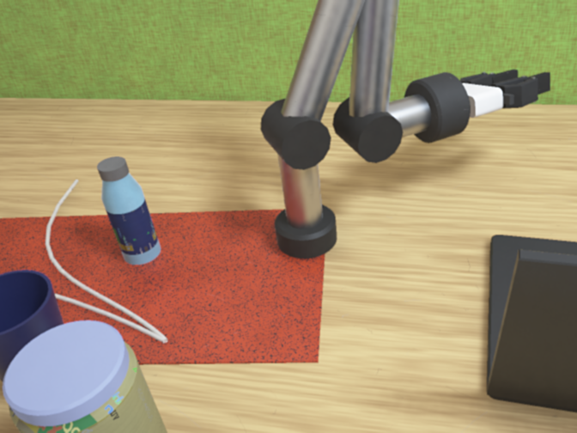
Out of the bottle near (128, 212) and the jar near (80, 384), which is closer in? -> the jar
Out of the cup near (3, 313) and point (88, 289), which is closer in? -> the cup near (3, 313)
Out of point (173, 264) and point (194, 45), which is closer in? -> point (173, 264)
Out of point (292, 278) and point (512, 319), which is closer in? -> point (512, 319)
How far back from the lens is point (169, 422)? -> 498mm
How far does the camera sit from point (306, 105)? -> 549mm
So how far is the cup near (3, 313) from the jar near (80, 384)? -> 225mm
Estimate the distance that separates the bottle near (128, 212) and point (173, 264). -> 81mm
